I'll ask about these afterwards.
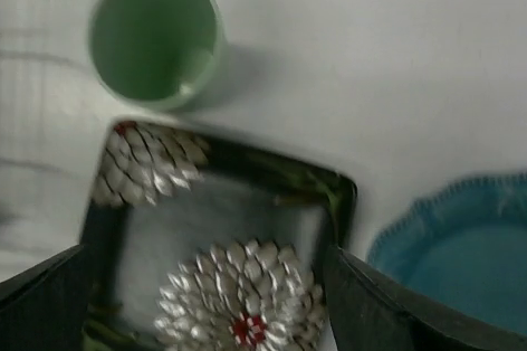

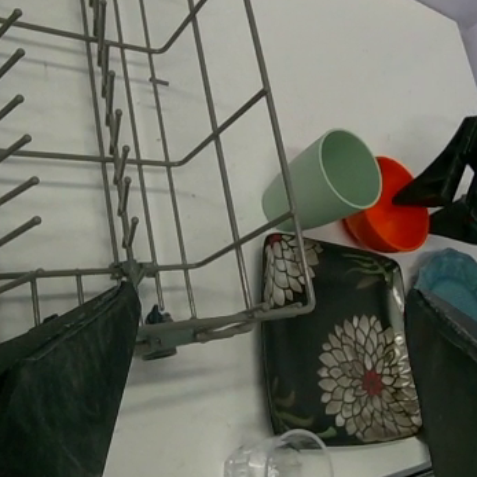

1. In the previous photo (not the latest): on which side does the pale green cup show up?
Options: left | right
left
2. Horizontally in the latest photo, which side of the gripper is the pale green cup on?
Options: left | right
right
